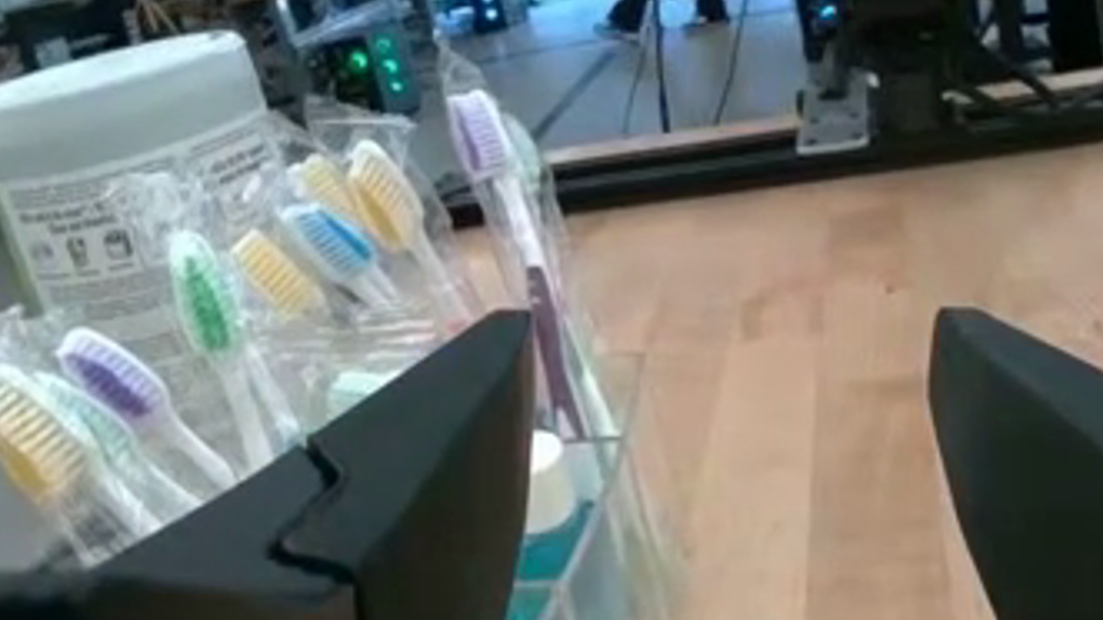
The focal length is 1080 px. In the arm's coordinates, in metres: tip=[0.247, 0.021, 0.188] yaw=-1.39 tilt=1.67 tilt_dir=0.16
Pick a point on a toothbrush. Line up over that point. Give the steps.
Toothbrush: pixel (104, 368)
Going straight down, the gripper lands: below the image
Offset right in the image ≈ -0.154 m
Offset up in the image ≈ 0.147 m
Image right, in the arm's axes = (cos(yaw), sin(yaw)) = (cos(-1.39), sin(-1.39)) = (0.180, -0.984)
Image up, in the arm's axes = (-sin(yaw), cos(yaw)) = (0.984, 0.180)
Move = offset right × image right + offset up × image up = -0.154 × (0.180, -0.984) + 0.147 × (0.984, 0.180) = (0.117, 0.178) m
Target = tip + move = (0.247, 0.021) + (0.117, 0.178) = (0.364, 0.199) m
Length of the move = √(0.117² + 0.178²) = 0.213 m
Lined up before moving (within 0.02 m)? 0.213 ≥ 0.02, so no
